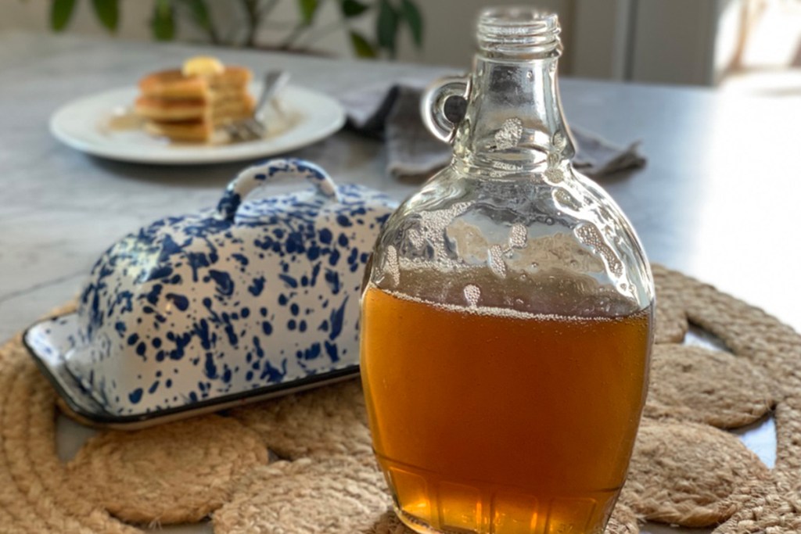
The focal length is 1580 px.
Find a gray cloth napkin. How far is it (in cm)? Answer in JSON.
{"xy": [436, 154], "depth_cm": 132.7}
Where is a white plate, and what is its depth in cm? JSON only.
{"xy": [151, 148], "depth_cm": 131.6}
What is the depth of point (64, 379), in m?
0.967
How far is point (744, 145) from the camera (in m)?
1.357
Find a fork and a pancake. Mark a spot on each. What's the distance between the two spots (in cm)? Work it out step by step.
Fork: at (257, 117), depth ≈ 141.1 cm
Pancake: at (195, 99), depth ≈ 137.9 cm
Offset in the image plane ≈ 5.3 cm
Depth offset = 141.1 - 137.9 = 3.2 cm
Distance = sqrt(offset in the image plane^2 + depth offset^2) = sqrt(5.3^2 + 3.2^2) = 6.2 cm
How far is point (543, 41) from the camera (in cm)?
82.7
